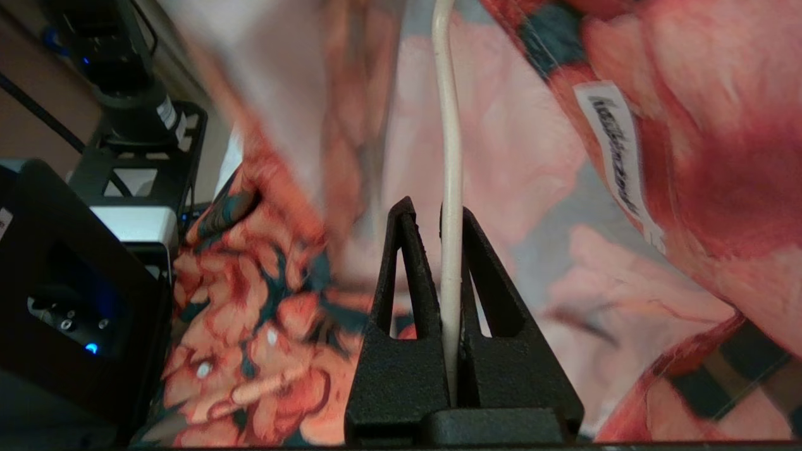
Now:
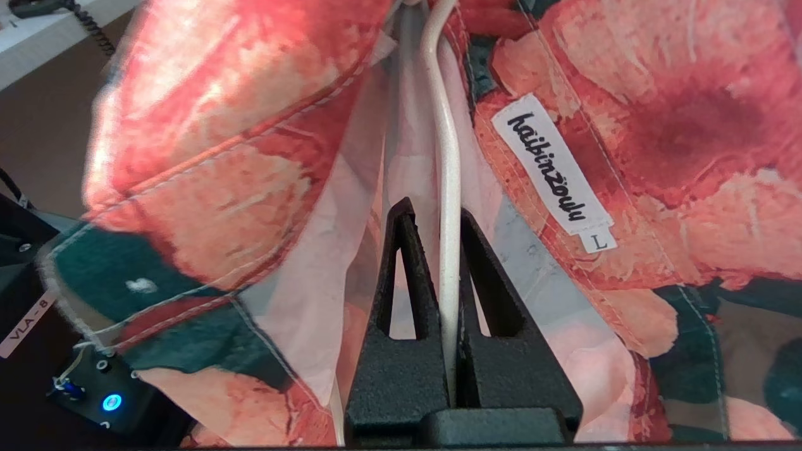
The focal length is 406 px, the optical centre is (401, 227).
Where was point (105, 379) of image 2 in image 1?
[76, 335]
